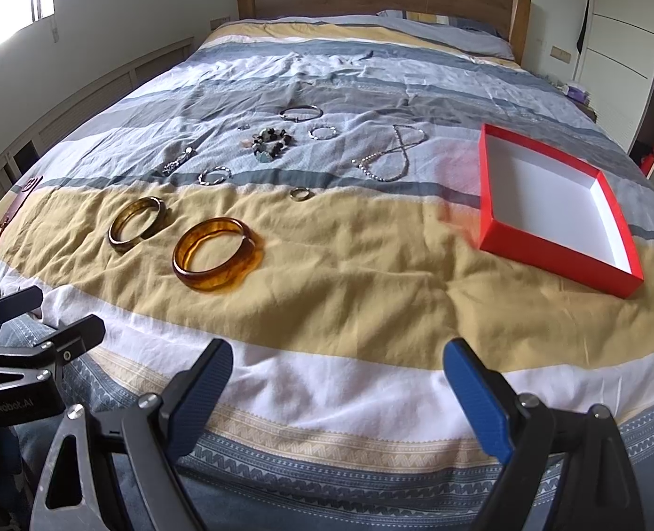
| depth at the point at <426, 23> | 108.6cm. |
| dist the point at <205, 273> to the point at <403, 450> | 18.2cm. |
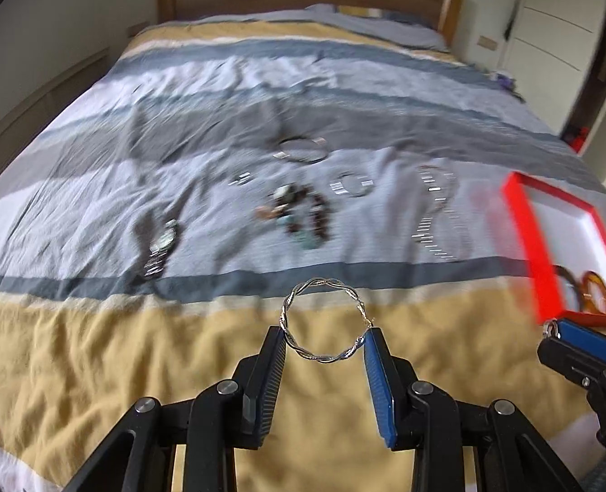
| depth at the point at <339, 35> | 99.0cm. |
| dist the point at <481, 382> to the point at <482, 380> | 0.3cm. |
